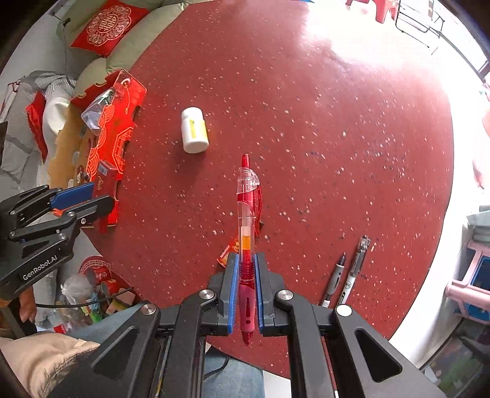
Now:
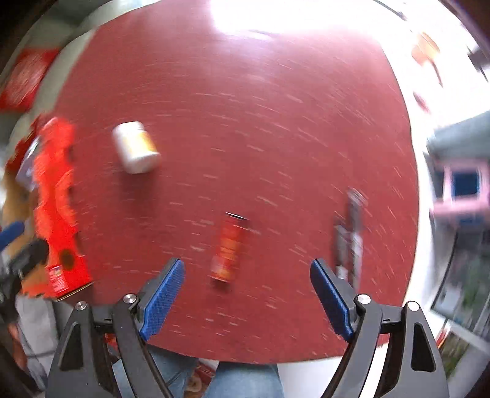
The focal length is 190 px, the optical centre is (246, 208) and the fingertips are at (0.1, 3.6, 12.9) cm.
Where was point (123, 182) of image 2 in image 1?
[175, 155]
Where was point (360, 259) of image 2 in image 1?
[346, 298]
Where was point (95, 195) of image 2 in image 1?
[148, 156]
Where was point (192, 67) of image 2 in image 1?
[263, 75]
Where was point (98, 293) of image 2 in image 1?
[119, 236]
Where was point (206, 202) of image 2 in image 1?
[236, 198]
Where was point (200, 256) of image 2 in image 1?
[215, 240]
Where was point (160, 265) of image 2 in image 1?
[182, 235]
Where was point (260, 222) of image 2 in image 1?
[272, 231]
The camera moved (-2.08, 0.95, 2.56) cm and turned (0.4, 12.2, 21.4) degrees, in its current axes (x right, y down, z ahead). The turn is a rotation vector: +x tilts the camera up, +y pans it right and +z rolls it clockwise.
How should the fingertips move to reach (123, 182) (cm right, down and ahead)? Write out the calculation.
In image 1: (175, 155)
Lens distortion: too large to triangulate
Estimated depth ~ 19.9 cm
Right of the camera ~ -15.3 cm
Down from the camera ~ -3.3 cm
Offset = (right, down, depth) - fingertips = (-15.3, -3.3, 19.9) - (0.1, 3.6, 12.9) = (-15.4, -6.9, 7.0) cm
Is that point where the fingertips would close? no
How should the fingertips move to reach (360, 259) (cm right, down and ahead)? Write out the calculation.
In image 1: (346, 298)
Lens distortion: too large to triangulate
Estimated depth ~ 19.5 cm
Right of the camera ~ 14.0 cm
Down from the camera ~ 6.1 cm
Offset = (right, down, depth) - fingertips = (14.0, 6.1, 19.5) - (0.1, 3.6, 12.9) = (13.9, 2.5, 6.6) cm
Is that point where the fingertips would close? no
